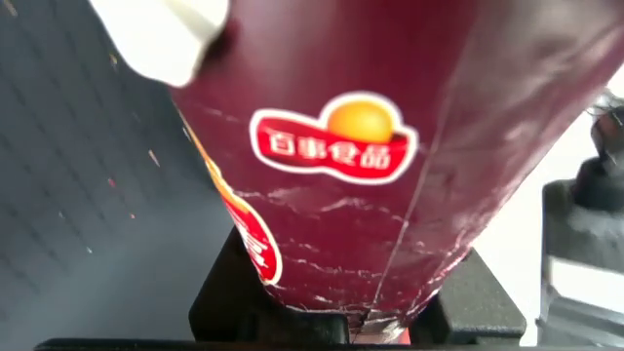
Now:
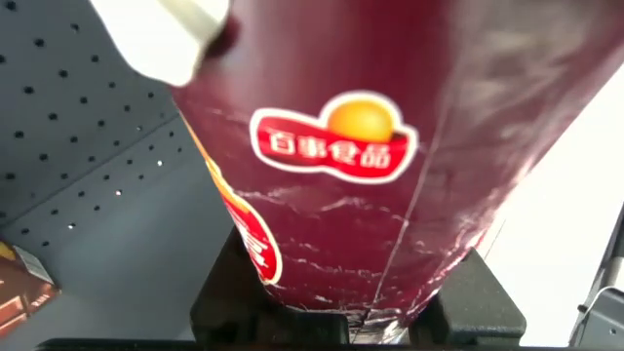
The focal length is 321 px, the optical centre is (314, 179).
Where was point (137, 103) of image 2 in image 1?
[47, 169]
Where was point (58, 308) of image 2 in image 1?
out of view
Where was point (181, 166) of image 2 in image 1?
[106, 234]
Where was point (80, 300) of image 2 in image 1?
out of view
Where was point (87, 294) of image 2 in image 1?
out of view
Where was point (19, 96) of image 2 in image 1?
out of view
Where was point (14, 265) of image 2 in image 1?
out of view
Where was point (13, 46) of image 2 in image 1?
out of view
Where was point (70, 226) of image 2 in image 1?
out of view
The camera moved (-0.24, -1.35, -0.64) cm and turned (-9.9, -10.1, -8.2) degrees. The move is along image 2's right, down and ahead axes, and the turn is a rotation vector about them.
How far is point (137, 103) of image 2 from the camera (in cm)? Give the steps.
Match in image 1: (47, 169)
Lens distortion: small
Without the rotation = (47, 169) rotated by (9.9, 10.1, 8.2) degrees = (133, 86)
Parallax in y = 86 - 103 = -17 px
Pixels from centre = 86 - 179 = -93 px
Depth = (focal length * move down - pixels from centre * move ahead) / parallax = (321 * (-1.35) - (-93) * (-0.64)) / (-17) = (-433.35 - 59.52) / (-17) = -492.87 / (-17) = 29.0 cm
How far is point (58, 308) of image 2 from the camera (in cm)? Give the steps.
Match in image 1: out of view, so can't triangulate
Depth by eye ~ 27.6 cm
